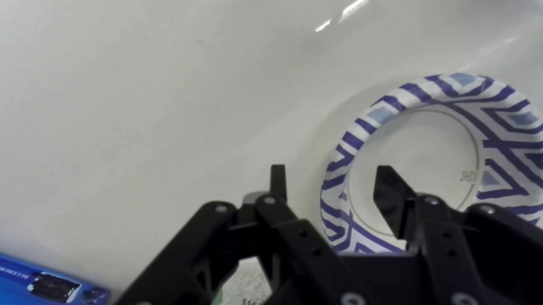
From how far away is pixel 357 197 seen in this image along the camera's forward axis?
23.1 centimetres

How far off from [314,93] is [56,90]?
165mm

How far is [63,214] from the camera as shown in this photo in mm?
223

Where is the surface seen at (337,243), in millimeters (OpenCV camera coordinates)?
(43, 60, 209)

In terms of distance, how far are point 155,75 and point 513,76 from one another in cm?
24.4

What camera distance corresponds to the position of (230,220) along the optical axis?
0.366 ft

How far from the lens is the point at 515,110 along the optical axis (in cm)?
19.0

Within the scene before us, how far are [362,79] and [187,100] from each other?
0.385 feet

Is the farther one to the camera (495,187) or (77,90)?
(495,187)

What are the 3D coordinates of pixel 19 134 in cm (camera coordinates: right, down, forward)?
(-16.6, -1.3, 20.4)

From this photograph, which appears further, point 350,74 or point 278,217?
point 350,74

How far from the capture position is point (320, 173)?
22.9 centimetres

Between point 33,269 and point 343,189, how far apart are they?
230 millimetres

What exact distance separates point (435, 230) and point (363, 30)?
0.476ft

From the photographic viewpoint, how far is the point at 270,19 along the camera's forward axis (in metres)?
0.193

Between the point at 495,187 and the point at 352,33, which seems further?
the point at 495,187

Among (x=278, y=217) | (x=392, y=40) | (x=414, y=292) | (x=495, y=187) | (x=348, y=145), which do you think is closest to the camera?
(x=414, y=292)

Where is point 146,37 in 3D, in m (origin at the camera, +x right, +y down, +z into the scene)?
(-0.077, -0.072, 0.191)

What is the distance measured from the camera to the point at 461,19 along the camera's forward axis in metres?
0.203

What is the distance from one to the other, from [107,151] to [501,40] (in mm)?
276

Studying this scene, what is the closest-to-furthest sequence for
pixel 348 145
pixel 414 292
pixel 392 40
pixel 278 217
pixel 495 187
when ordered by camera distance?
1. pixel 414 292
2. pixel 278 217
3. pixel 348 145
4. pixel 392 40
5. pixel 495 187

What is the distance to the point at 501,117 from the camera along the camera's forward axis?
0.200m

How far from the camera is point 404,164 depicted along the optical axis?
23.0 cm
